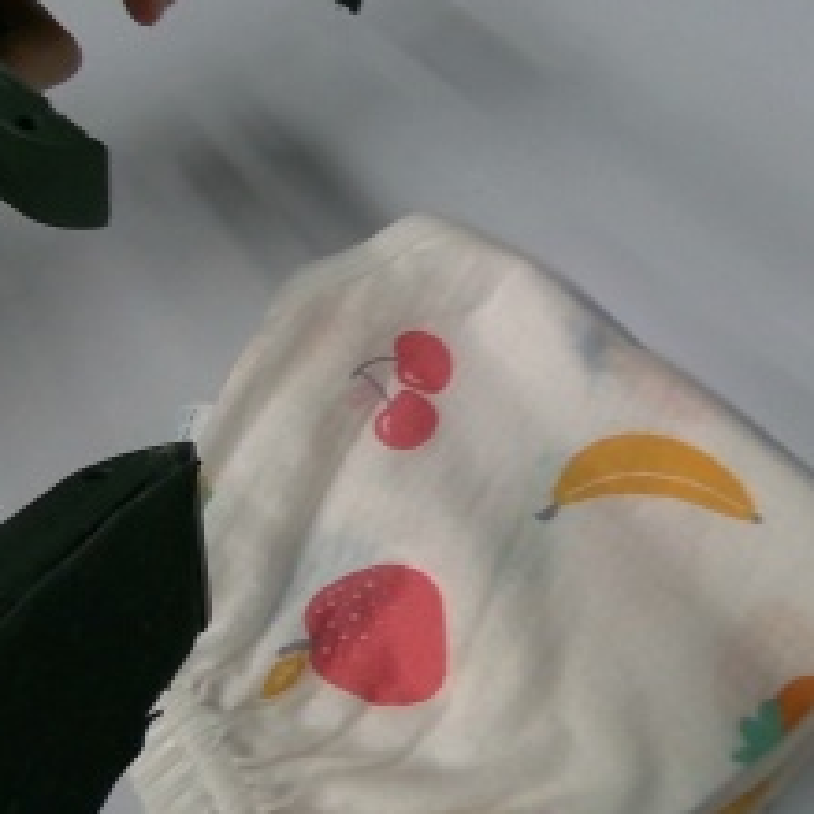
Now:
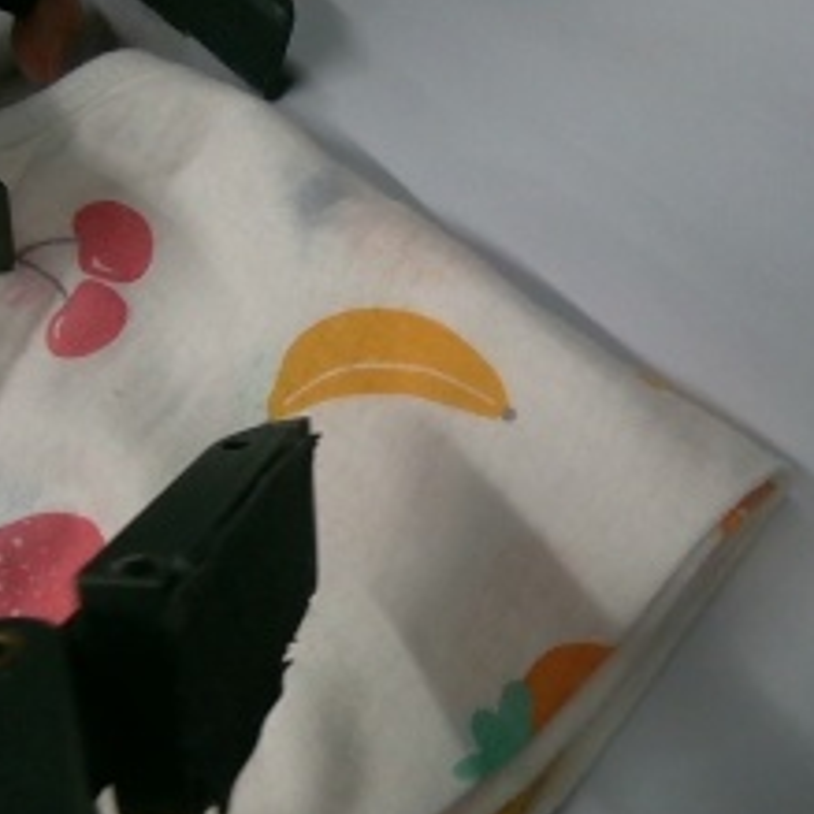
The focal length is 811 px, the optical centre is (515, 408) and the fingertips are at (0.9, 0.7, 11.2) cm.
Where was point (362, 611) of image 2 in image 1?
[643, 647]
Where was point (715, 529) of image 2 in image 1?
out of view
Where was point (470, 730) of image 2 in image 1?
[738, 730]
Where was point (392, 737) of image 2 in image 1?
[678, 734]
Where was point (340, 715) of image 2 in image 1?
[636, 718]
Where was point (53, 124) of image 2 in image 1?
[377, 268]
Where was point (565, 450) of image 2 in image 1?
[801, 546]
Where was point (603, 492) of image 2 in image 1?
out of view
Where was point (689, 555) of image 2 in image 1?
out of view
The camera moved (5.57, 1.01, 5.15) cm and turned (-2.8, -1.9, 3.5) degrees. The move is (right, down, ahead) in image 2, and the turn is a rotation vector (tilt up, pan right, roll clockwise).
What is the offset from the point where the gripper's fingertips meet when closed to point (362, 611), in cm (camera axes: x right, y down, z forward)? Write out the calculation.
Match in image 1: (643, 647)
Lens distortion: small
Without the rotation = (643, 647) rotated by (2.8, 1.9, -3.5) degrees = (682, 597)
Shift in x = 682 − 362 = 320 px
Pixels from centre = 682 − 515 = 167 px
Depth = (focal length × move right − pixels from centre × move ahead) ÷ shift = (811 × 5.57 − 167 × 5.15) ÷ 320 = (4517.27 − 860.05) ÷ 320 = 3657.22 ÷ 320 = 11.4 cm
Right of the camera = (x − centre x) × depth ÷ focal length = (362 − 515) × 11.4 ÷ 811 = -2.2 cm
Down from the camera = (y − centre y) × depth ÷ focal length = (611 − 408) × 11.4 ÷ 811 = 2.9 cm
Offset = (right, down, depth) − fingertips = (-2.2, 2.9, 11.4) − (0.9, 0.7, 11.2) = (-3.1, 2.2, 0.2) cm
Between the fingers? no
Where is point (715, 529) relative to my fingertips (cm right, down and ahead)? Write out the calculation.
Match in image 1: out of view, so can't triangulate
Estimated depth ≈ 9.6 cm
Right of the camera = (x − centre x) × depth ÷ focal length = (715 − 515) × 9.6 ÷ 811 = 2.4 cm
Down from the camera = (y − centre y) × depth ÷ focal length = (529 − 408) × 9.6 ÷ 811 = 1.4 cm
Offset = (right, down, depth) − fingertips = (2.4, 1.4, 9.6) − (0.9, 0.7, 11.2) = (1.5, 0.7, -1.6) cm
Between the fingers? yes
